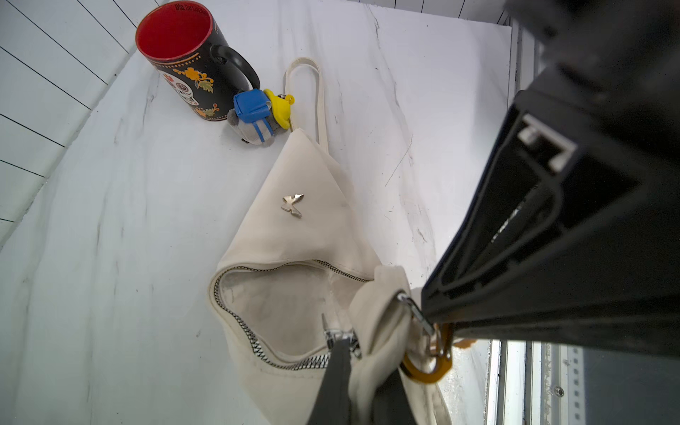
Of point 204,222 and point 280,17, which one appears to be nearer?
point 204,222

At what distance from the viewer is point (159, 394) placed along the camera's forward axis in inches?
11.05

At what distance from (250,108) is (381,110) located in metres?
0.200

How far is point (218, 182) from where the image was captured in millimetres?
357

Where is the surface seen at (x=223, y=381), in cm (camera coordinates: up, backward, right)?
(-18.9, -28.5, -15.1)

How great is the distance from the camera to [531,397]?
28.1 cm

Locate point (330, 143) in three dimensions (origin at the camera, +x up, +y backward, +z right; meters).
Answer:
(0.101, -0.373, -0.029)

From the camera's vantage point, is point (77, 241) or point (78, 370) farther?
point (77, 241)

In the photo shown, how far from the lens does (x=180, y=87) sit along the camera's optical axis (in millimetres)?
327

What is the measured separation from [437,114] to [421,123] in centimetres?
3.2

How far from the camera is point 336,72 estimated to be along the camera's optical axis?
0.414m

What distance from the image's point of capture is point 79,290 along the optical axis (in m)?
0.313

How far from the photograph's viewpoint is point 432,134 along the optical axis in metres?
0.377

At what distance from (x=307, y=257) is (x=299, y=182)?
9.2 centimetres

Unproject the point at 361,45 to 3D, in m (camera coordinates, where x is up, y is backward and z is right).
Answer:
(0.284, -0.432, 0.021)

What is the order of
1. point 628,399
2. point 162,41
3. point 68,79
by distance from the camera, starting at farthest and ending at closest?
point 68,79 → point 162,41 → point 628,399

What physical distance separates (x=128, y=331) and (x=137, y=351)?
0.087 ft

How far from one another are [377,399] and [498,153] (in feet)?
0.275

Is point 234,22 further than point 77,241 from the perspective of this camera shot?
Yes

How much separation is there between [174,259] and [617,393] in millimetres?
573

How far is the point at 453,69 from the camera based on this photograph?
414 millimetres

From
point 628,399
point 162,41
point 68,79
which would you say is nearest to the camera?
point 628,399

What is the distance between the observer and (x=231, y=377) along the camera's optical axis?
286 millimetres
